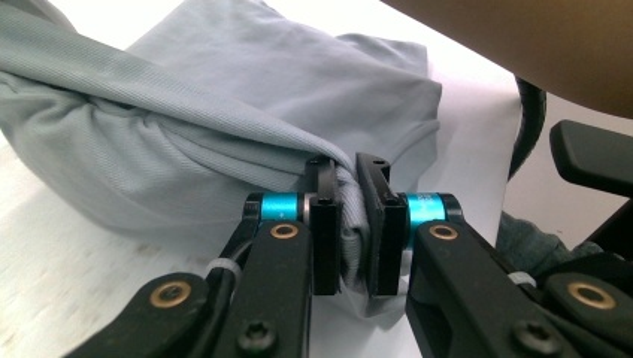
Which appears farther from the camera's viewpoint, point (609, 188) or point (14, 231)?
point (609, 188)

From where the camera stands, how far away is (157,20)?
0.998ft

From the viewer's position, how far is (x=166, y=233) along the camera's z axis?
17.7 centimetres

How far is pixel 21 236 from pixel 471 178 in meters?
0.272

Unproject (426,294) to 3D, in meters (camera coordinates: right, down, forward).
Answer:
(0.025, 0.026, 0.072)

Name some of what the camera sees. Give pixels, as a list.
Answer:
- fabric (187, 127)
- forearm (523, 45)

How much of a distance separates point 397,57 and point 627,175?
26.7cm

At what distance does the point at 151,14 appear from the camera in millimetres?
311

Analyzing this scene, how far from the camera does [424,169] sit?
22.3 cm

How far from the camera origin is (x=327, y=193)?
87 millimetres

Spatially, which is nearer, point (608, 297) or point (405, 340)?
point (608, 297)

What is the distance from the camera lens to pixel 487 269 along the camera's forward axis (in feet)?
0.204

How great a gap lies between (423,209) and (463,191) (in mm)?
145

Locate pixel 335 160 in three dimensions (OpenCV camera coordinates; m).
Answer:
(0.006, -0.006, 0.107)

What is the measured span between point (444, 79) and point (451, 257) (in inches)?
10.13

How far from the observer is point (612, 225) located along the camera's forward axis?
389 mm

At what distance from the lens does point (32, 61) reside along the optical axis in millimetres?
122

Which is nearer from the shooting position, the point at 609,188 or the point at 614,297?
the point at 614,297
